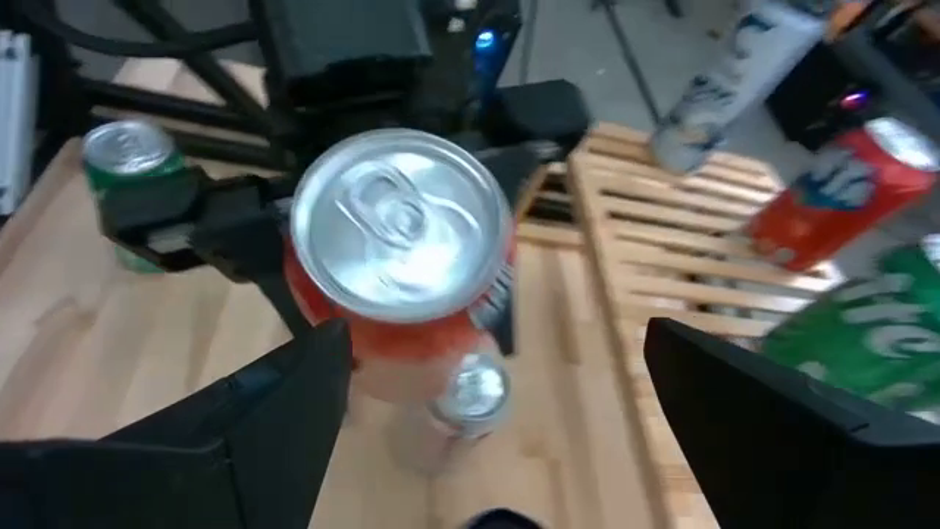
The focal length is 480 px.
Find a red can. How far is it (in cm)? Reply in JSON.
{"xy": [870, 175], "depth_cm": 32.9}
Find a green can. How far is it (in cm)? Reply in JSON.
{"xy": [132, 155], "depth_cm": 33.8}
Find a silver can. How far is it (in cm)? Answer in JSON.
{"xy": [438, 428], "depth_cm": 30.7}
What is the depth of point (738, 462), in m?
0.077
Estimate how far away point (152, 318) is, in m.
0.395
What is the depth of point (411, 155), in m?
0.129
